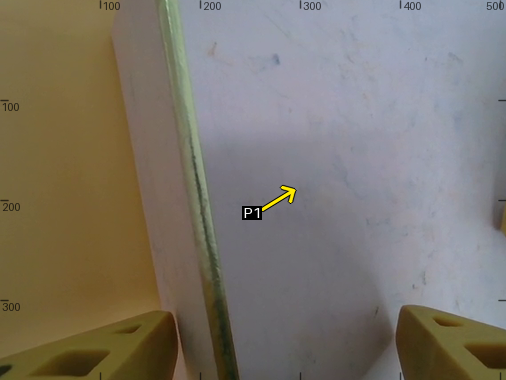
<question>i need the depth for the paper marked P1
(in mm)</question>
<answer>Around 79 millimeters.</answer>
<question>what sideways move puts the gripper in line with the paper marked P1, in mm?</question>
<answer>Should be 2 millimeters right.</answer>
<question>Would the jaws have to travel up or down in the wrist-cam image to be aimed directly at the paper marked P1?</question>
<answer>Up, as the camera sees it.</answer>
